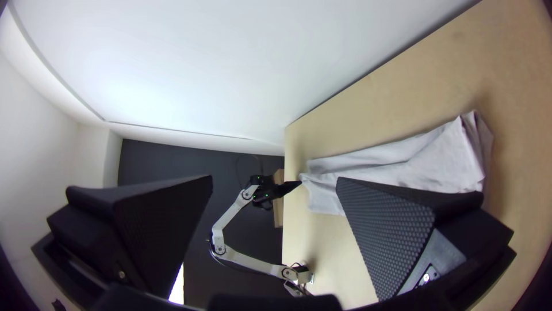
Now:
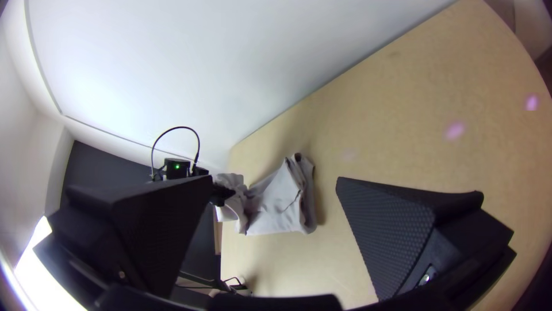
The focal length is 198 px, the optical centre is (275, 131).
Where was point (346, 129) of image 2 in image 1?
[410, 118]
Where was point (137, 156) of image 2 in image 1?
[193, 142]
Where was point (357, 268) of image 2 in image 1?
hidden
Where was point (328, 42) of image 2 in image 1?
[383, 19]
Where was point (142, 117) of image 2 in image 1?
[190, 110]
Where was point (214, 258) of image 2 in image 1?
[276, 232]
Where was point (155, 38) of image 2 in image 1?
[186, 40]
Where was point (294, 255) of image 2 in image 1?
[356, 242]
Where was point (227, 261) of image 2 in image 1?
[290, 245]
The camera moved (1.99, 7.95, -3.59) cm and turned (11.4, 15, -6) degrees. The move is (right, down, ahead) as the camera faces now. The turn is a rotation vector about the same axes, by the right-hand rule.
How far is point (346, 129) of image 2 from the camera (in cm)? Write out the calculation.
Match in image 1: (410, 118)
Lens distortion: too large to triangulate
Estimated depth: about 45.5 cm
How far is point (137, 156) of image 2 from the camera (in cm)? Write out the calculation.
Match in image 1: (193, 142)
Lens distortion: too large to triangulate
Estimated depth: about 132.8 cm
